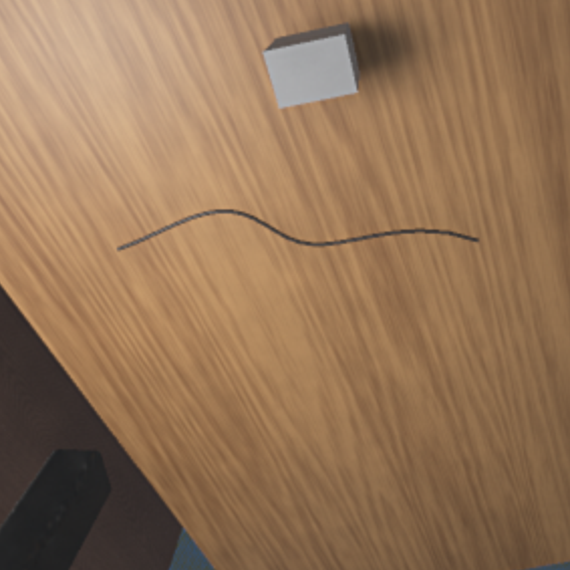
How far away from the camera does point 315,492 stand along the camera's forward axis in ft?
2.192

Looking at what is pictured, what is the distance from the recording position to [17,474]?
0.752 metres

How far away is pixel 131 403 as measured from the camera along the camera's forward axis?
0.623m

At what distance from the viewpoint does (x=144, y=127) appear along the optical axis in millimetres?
453

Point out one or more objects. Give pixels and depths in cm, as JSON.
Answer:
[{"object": "block", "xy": [313, 65], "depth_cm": 35.3}]

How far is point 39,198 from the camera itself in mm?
502

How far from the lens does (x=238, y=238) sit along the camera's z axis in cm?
49.6

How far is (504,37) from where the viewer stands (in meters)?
0.371
